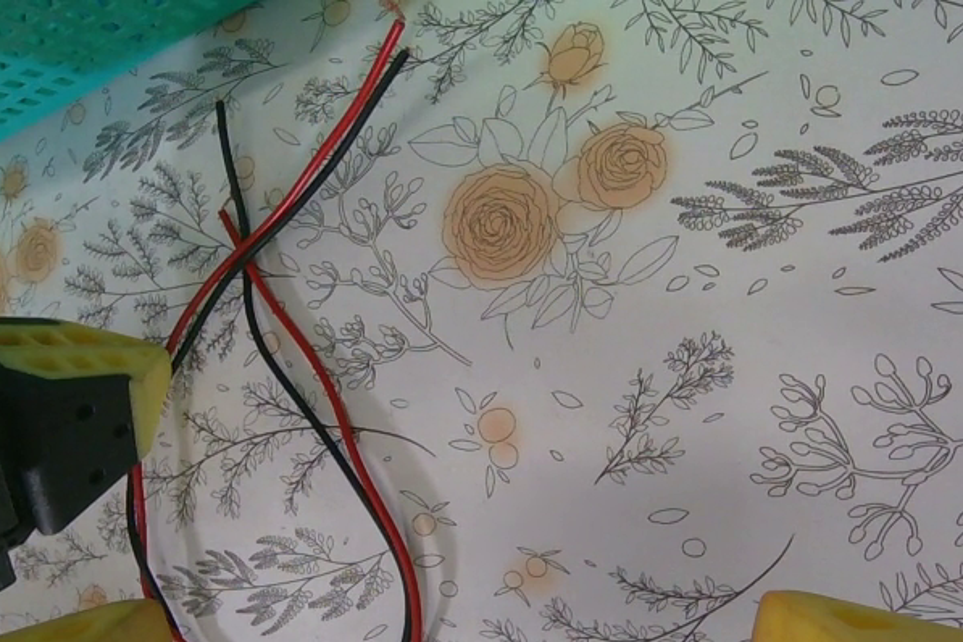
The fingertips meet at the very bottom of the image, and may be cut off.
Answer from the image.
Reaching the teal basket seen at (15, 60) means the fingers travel 15.8 cm left, 8.3 cm up and 18.5 cm forward.
